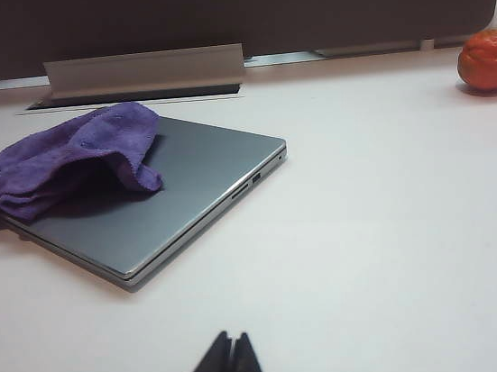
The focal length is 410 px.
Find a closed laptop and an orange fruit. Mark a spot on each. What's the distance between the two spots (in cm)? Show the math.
Closed laptop: pixel (187, 201), depth ≈ 36.6 cm
Orange fruit: pixel (490, 59), depth ≈ 49.8 cm
Difference across the image ≈ 37.8 cm
Depth difference = 49.8 - 36.6 = 13.2 cm
Straight-line distance = sqrt(difference across the image^2 + depth difference^2) = sqrt(37.8^2 + 13.2^2) = 40.0 cm
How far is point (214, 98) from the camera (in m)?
0.65
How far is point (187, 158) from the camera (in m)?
0.44
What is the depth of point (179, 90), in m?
0.70
